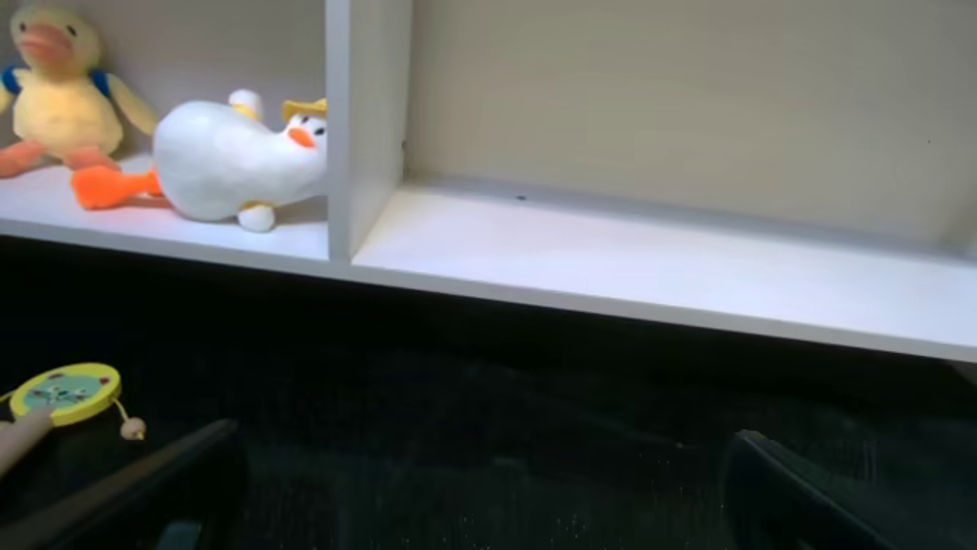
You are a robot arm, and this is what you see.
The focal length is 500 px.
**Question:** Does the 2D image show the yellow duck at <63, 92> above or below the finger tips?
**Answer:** In the 2D image, the yellow duck at <63, 92> is above the finger tips.

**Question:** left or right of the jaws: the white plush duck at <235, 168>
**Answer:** Hmm, left.

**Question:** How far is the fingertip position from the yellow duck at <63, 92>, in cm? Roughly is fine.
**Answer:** 45 cm from the fingertips.

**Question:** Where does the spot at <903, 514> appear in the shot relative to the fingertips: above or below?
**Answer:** The spot at <903, 514> appears below the fingertips in the shot.

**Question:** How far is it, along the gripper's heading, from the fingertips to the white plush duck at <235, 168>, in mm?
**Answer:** 229 mm along the approach axis.

